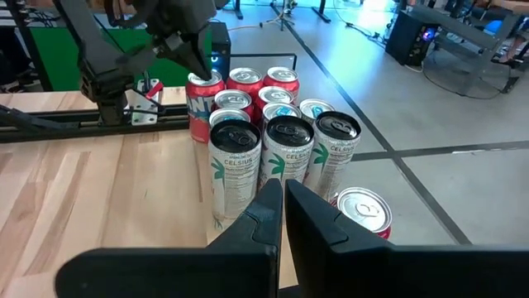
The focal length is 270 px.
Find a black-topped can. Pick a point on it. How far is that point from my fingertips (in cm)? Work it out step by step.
Where the fingertips would meet: at (288, 192), depth ≈ 10.9 cm
Black-topped can: at (289, 132), depth ≈ 29.8 cm
Ahead = object depth - fingertip depth = 29.8 - 10.9 = 18.9 cm
Right of the fingertips ≈ 1.9 cm
Down from the fingertips ≈ -3.4 cm
Total distance = sqrt(ahead^2 + right^2 + down^2) = sqrt(18.9^2 + 1.9^2 + (-3.4)^2) = 19.3 cm
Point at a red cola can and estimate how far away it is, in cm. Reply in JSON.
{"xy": [245, 79], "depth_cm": 44.3}
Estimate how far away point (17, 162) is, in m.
0.484
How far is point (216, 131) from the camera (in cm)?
28.7
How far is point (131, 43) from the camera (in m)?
1.320
